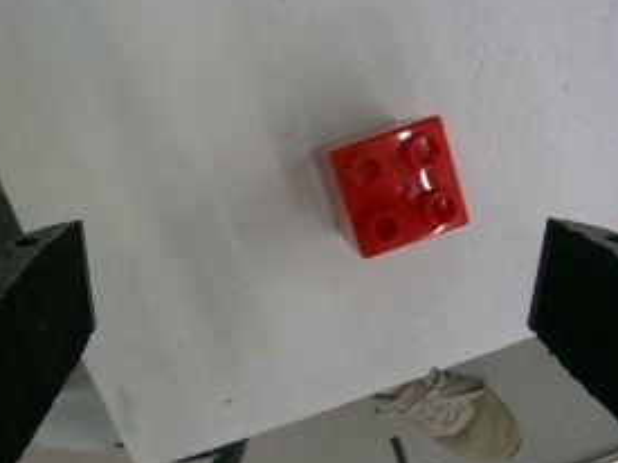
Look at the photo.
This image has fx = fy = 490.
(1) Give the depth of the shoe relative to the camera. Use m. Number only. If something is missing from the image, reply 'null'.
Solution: 0.652
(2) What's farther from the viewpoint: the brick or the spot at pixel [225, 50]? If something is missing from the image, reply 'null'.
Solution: spot at pixel [225, 50]
